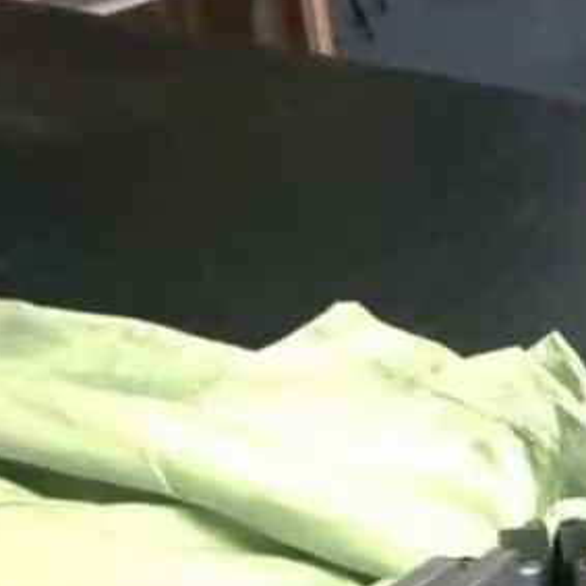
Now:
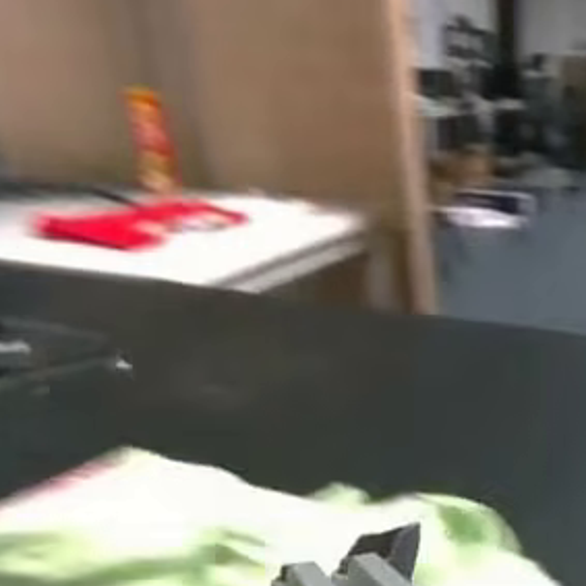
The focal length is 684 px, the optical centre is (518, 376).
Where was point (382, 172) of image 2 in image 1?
out of view
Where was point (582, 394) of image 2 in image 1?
[450, 139]
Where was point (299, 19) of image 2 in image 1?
out of view
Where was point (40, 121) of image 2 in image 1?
out of view
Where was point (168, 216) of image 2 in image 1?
out of view
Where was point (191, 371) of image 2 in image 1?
[6, 96]
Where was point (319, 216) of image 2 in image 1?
out of view
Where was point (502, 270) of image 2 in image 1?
[423, 22]
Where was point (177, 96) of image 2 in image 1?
out of view
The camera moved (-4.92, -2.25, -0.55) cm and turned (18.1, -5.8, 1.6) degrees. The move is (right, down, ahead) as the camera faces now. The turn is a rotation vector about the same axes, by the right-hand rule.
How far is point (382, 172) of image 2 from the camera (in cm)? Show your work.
In image 1: out of view, so can't triangulate
Depth ≈ 160.3 cm
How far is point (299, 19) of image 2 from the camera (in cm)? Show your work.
In image 1: out of view, so can't triangulate
Depth ≈ 146.8 cm
